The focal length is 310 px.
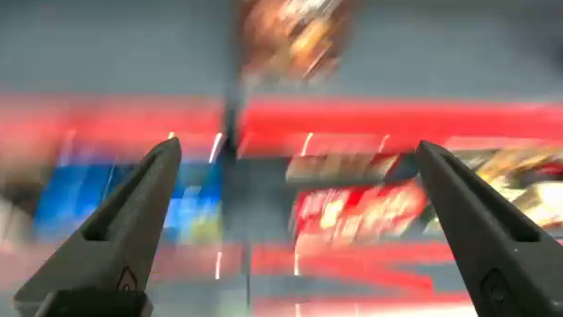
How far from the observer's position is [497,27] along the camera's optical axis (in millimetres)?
372

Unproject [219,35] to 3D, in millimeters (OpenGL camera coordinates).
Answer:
(-65, 130, -316)

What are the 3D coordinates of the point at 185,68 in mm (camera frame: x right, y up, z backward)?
(-92, 86, -289)

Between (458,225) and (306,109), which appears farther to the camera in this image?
(306,109)

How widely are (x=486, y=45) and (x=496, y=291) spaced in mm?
371

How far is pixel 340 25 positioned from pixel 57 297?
0.273 metres

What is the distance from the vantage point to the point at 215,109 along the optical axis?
284 mm

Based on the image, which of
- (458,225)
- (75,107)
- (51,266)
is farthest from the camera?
(75,107)

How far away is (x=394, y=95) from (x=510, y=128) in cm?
13.1

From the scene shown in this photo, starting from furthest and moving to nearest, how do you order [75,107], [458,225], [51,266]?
[75,107] > [458,225] > [51,266]

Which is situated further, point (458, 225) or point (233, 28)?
point (233, 28)

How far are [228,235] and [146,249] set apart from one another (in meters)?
0.542

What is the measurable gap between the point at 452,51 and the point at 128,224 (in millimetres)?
377

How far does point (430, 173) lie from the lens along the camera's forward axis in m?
0.113

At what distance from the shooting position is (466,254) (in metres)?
0.091

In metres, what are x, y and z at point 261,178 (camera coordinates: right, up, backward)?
(-0.042, -0.043, -0.661)

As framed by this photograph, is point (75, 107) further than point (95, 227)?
Yes

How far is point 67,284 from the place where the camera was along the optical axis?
0.210 feet

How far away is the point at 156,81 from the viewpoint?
10.96 inches

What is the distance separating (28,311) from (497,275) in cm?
10.8

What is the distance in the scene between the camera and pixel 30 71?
0.887 feet

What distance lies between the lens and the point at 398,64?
0.321m

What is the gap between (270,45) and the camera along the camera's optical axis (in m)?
0.276
